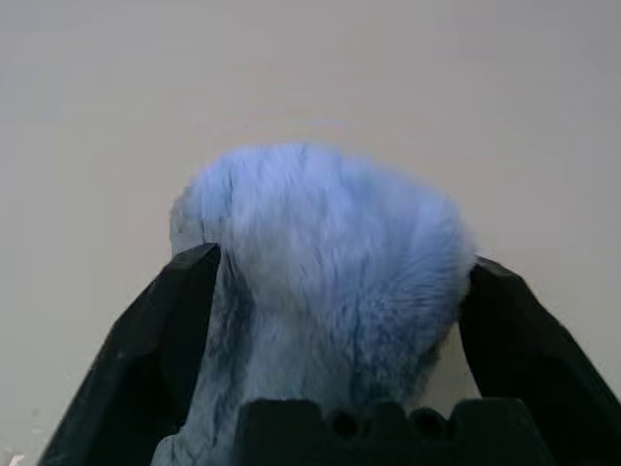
the rag located at [320, 262] camera depth (m)	0.116
the spot at pixel [362, 288] camera depth (m)	0.114
true distance the spot at pixel [150, 344] to the rag located at [320, 262] (m)	0.056
the spot at pixel [237, 365] camera depth (m)	0.126
depth difference (the spot at pixel [49, 428] farther than the spot at pixel [519, 357]) (m)	0.059
the spot at pixel [422, 346] depth (m)	0.112
the spot at pixel [150, 344] vs the spot at pixel [338, 268] nearer	spot at pixel [150, 344]
real distance the spot at pixel [519, 357] to the spot at pixel [338, 268] (m)	0.052
